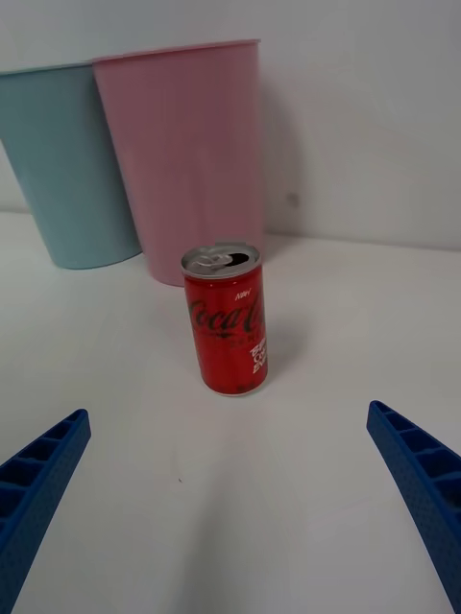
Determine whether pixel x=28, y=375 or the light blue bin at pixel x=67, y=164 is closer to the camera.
Pixel x=28, y=375

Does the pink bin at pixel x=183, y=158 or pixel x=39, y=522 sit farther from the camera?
The pink bin at pixel x=183, y=158

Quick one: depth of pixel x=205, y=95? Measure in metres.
Approximately 0.321 meters

